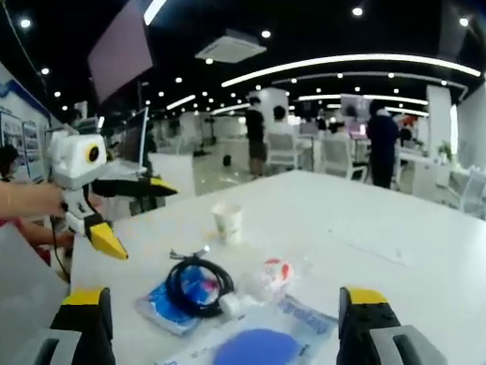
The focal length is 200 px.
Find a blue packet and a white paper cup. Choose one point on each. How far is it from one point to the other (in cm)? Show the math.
Blue packet: at (155, 306), depth ≈ 24.2 cm
White paper cup: at (230, 225), depth ≈ 43.0 cm
Offset in the image plane ≈ 14.7 cm
Depth offset = 43.0 − 24.2 = 18.8 cm
Straight-line distance = √(offset in the image plane² + depth offset²) = √(14.7² + 18.8²) = 23.9 cm
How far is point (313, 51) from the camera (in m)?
2.827
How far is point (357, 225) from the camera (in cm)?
46.2
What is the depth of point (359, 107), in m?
2.312
